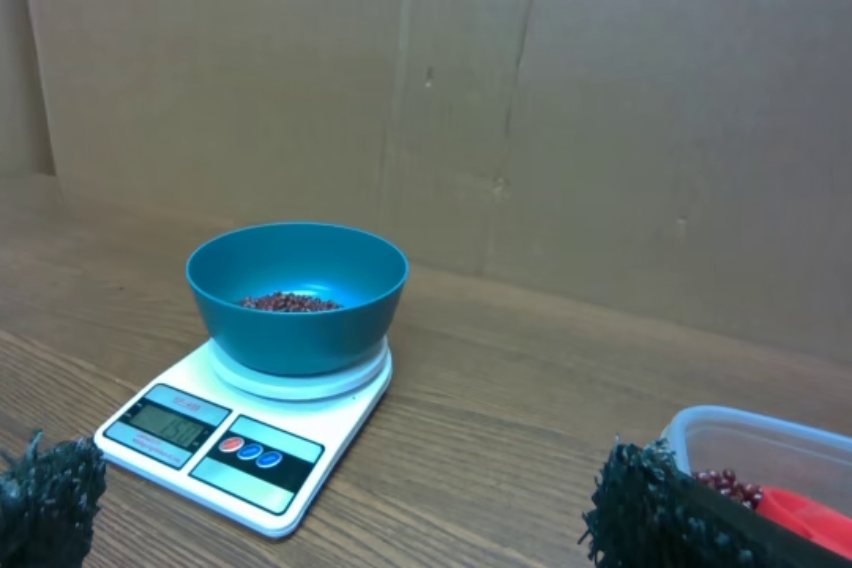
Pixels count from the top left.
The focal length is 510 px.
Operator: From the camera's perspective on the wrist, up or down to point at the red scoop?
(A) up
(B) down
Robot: B
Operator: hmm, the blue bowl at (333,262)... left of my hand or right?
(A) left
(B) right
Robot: A
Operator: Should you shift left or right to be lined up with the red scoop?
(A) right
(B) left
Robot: A
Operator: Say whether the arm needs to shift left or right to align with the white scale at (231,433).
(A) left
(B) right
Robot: A
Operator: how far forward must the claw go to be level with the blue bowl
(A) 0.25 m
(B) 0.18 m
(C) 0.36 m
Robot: C
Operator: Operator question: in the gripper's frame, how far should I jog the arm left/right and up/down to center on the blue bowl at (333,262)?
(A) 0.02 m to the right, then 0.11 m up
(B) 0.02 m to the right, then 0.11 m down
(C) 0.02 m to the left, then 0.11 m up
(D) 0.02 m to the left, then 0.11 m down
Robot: D
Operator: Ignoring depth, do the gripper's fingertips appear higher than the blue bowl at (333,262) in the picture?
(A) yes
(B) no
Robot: B
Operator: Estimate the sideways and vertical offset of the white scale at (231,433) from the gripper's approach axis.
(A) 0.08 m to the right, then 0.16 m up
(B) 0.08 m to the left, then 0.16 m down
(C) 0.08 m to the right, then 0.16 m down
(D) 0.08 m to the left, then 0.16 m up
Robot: B
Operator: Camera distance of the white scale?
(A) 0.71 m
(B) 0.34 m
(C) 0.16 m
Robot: B
